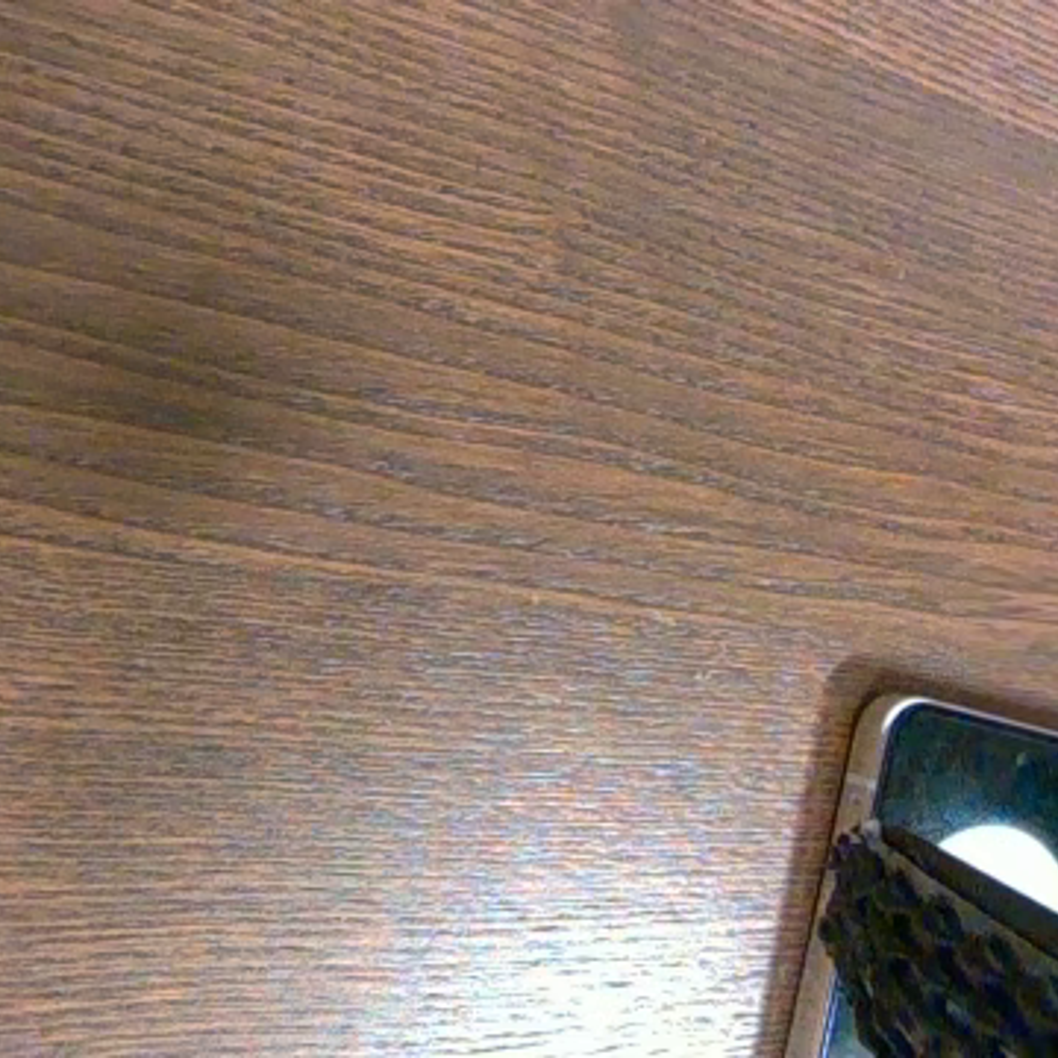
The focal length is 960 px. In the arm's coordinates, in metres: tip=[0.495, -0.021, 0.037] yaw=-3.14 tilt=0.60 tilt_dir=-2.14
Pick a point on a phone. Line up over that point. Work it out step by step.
Phone: pixel (1009, 792)
Where the gripper would land: (290, 775)
Error right in the picture: about 0.138 m
Error up in the picture: about -0.012 m
Picture right, in the arm's axes = (cos(yaw), sin(yaw)) = (cos(-3.14), sin(-3.14)) = (-1.000, -0.002)
Picture up, in the arm's axes = (-sin(yaw), cos(yaw)) = (0.002, -1.000)
Move = error right * picture right + error up * picture up = 0.138 * (-1.000, -0.002) + (-0.012) * (0.002, -1.000) = (-0.138, 0.012) m
Goal = tip + move = (0.495, -0.021) + (-0.138, 0.012) = (0.357, -0.009) m
Length of the move = sqrt((-0.138)^2 + 0.012^2) = 0.139 m
Lined up to begin with (within 0.02 m)? 0.139 >= 0.02, so no
